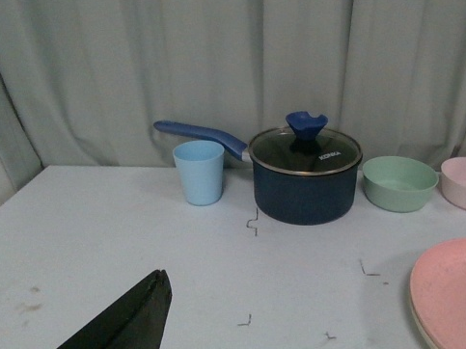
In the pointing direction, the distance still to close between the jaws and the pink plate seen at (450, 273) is 27.1 cm.
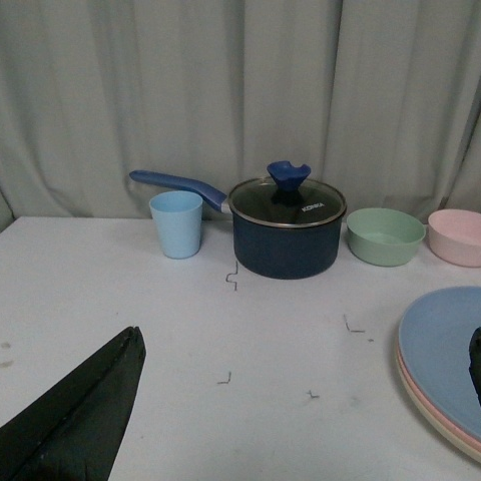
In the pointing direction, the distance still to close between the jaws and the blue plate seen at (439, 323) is 27.8 cm.
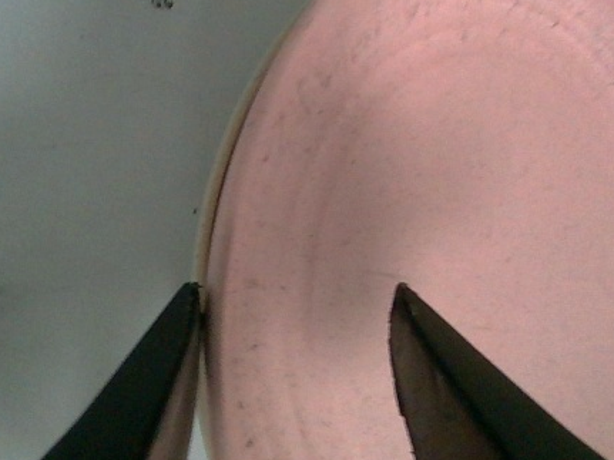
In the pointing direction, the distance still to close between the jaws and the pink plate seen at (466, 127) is 7.4 cm.
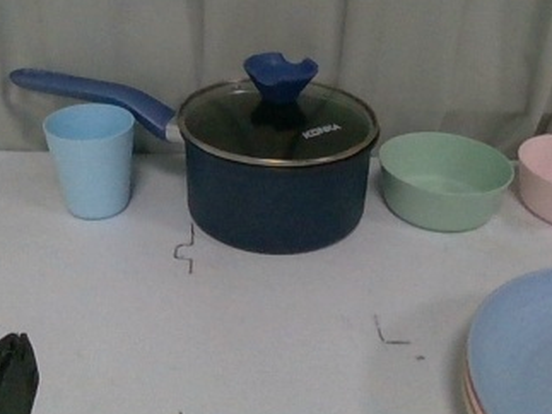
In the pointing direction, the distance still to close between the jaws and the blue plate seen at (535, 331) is 27.6 cm.
